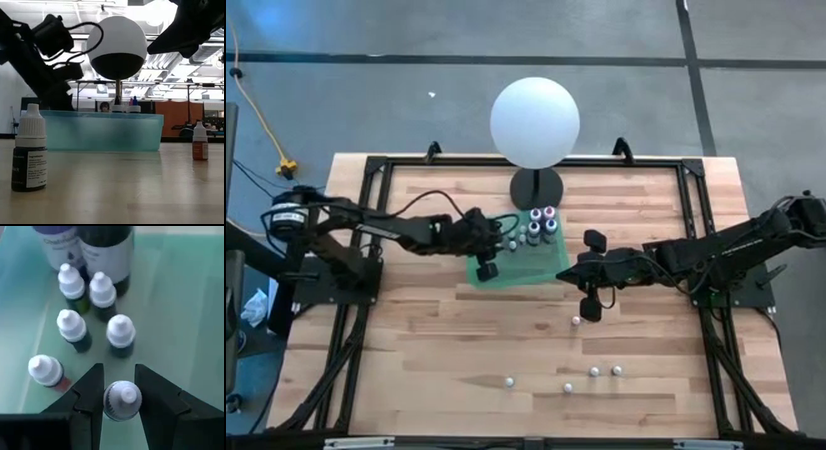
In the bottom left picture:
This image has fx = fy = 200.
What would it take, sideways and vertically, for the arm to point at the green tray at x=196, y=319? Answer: right 64 millimetres and up 16 millimetres
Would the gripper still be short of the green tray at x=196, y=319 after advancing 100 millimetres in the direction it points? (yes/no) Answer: no
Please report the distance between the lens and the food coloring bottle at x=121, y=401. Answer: about 80 millimetres
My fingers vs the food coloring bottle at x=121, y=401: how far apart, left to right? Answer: left 3 millimetres
